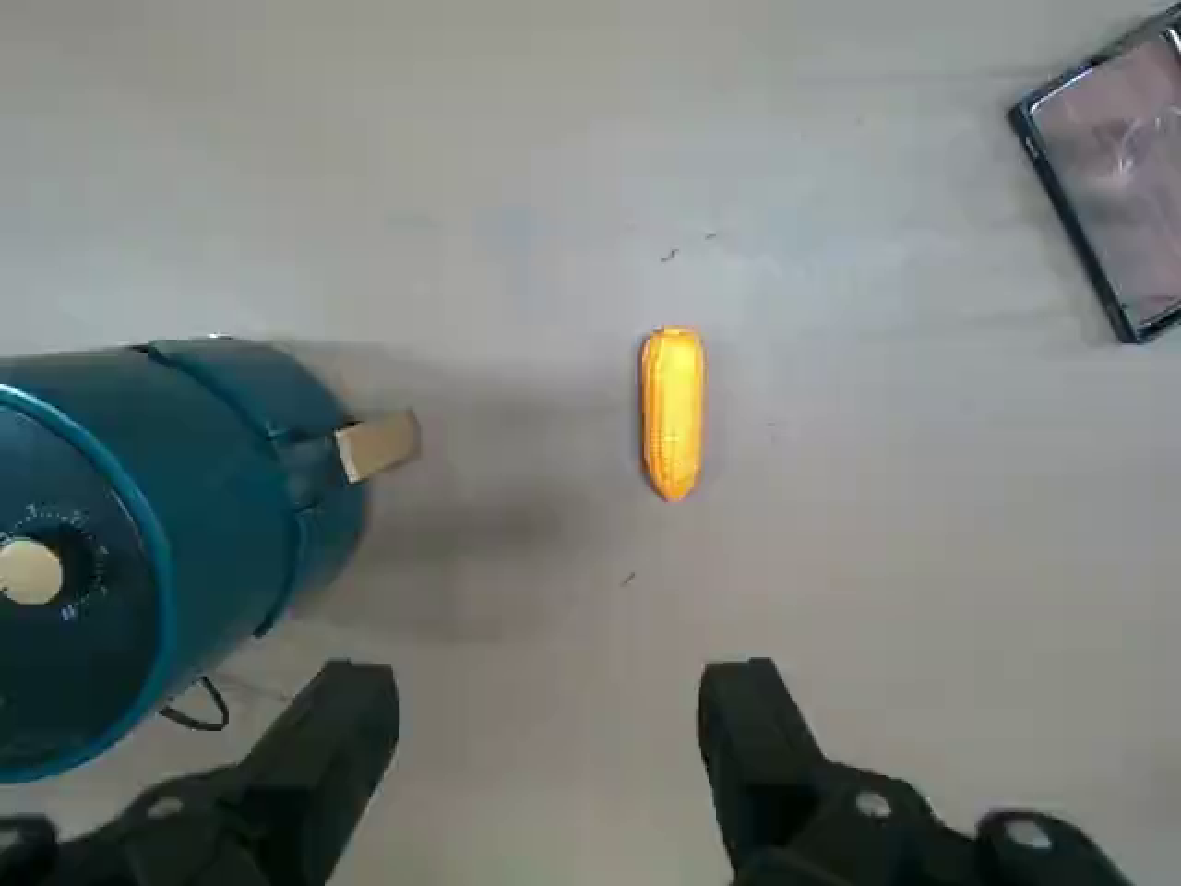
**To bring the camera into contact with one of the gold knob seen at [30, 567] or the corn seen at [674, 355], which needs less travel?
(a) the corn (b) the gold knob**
b

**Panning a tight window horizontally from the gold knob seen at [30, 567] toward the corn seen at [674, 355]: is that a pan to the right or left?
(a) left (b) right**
b

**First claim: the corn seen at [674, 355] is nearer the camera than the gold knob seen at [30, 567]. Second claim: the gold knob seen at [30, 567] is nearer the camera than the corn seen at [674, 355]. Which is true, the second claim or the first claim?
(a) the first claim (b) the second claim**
b

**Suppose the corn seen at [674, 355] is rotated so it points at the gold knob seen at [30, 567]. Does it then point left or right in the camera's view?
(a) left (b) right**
a

